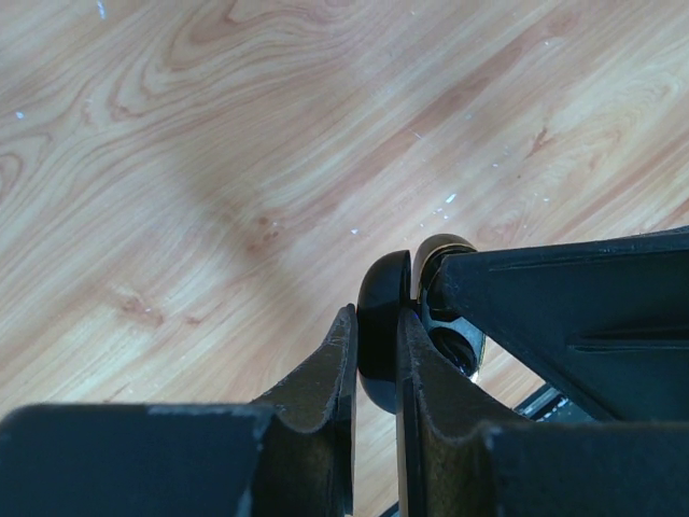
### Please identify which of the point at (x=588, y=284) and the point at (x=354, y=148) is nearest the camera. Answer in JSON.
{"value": "point at (x=588, y=284)"}

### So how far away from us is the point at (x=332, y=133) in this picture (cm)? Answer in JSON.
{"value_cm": 27.8}

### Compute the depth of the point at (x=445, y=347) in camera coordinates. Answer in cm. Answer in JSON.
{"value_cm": 14.4}

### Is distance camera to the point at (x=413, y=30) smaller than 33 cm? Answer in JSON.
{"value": true}

